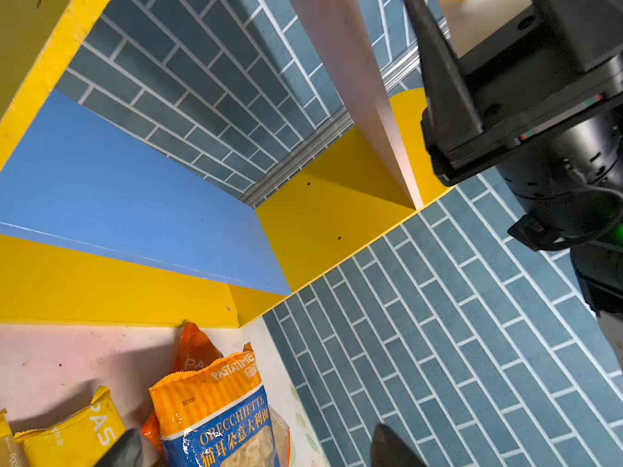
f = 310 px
Camera-to-surface at column 239, row 265 range? Tell me briefly.

Roughly 472 millimetres.

Which is nearer in depth, the surface at column 622, row 209 or the surface at column 421, row 457? Answer in a sentence.

The closer one is the surface at column 622, row 209.

Order the surface at column 324, row 266 and the surface at column 126, row 179 by distance to the camera: which is closest? Tell me briefly.

the surface at column 126, row 179

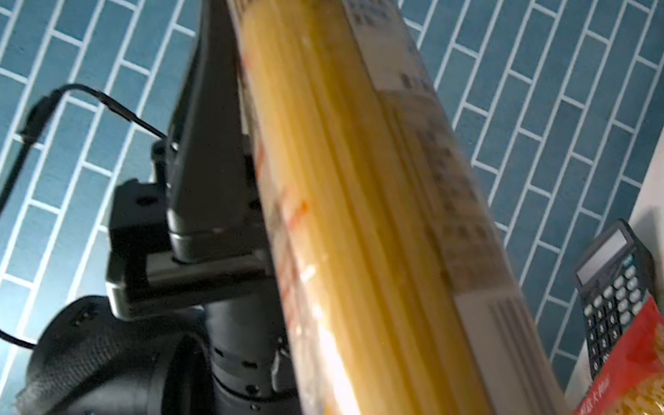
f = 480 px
Camera-to-surface at column 182, row 383 range? Tell me briefly.

Roughly 222 millimetres.

Which is nearer in depth, the surface at column 483, row 302 or the surface at column 160, row 94? Answer in a sentence.

The closer one is the surface at column 483, row 302.

